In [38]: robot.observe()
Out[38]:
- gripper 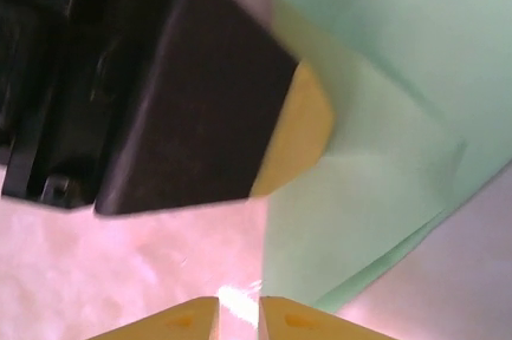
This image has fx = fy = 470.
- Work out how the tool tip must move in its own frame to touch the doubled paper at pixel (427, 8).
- Right: 54 mm, then up: 49 mm, then forward: 69 mm.
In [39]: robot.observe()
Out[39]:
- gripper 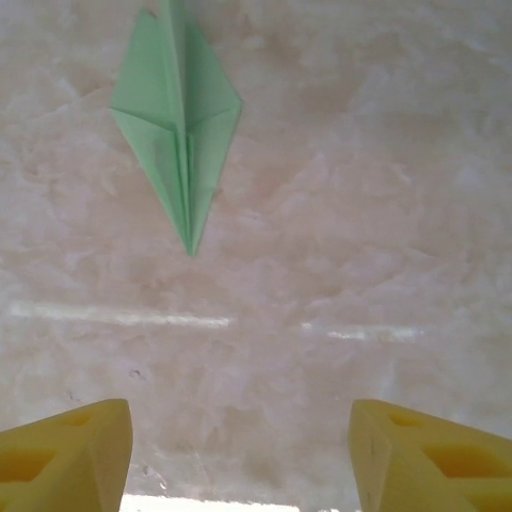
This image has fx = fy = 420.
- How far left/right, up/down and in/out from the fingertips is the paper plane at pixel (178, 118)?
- Left: 48 mm, then up: 29 mm, then forward: 284 mm.
